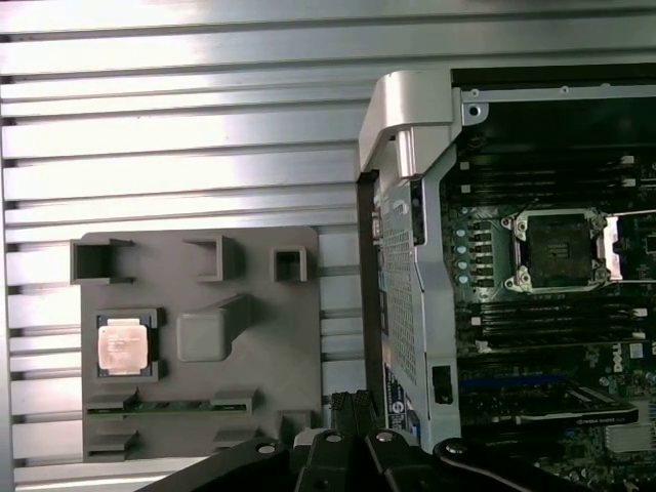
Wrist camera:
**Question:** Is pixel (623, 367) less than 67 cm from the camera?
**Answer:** Yes.

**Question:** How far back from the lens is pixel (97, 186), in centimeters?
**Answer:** Roughly 38.2 cm from the viewpoint.

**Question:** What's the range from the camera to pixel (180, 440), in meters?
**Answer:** The camera is 0.372 m from pixel (180, 440).

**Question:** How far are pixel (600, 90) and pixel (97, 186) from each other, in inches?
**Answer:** My estimate is 15.8 in.

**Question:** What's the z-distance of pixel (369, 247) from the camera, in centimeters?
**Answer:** About 36.7 cm from the camera.

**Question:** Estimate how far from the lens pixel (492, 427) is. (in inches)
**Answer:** 11.8 in or so.

